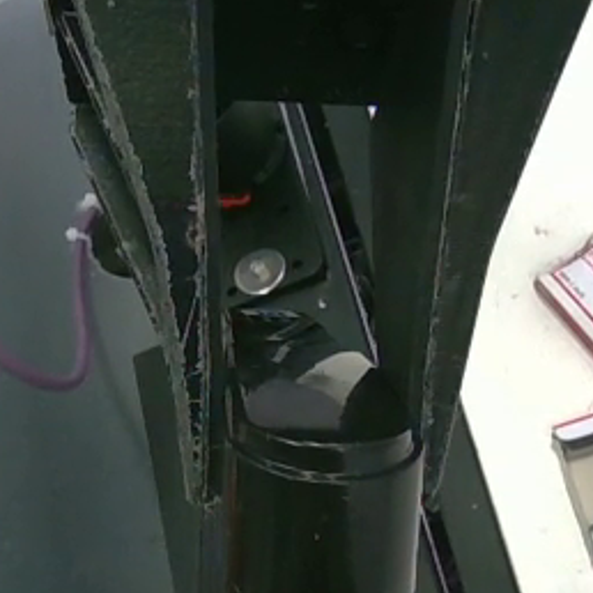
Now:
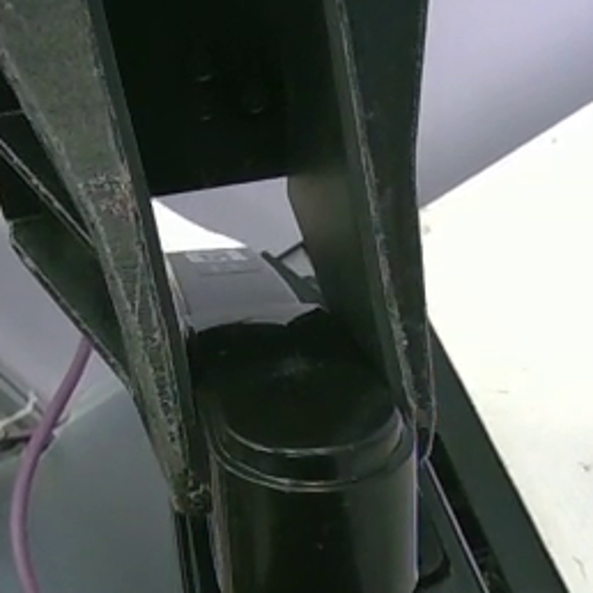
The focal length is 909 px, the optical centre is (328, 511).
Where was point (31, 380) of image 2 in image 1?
out of view
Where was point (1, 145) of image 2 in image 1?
moved
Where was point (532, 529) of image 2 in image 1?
hidden
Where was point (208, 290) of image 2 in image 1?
moved
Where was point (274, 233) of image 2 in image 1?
out of view
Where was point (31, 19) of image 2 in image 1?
moved
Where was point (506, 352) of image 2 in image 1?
hidden
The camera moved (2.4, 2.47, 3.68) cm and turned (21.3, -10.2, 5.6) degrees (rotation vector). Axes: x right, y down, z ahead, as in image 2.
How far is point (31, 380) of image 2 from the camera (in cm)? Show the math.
In image 1: out of view, so can't triangulate
Depth: about 74.9 cm
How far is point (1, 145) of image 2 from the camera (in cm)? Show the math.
In image 1: it moved, so can't triangulate
Depth: about 16.1 cm
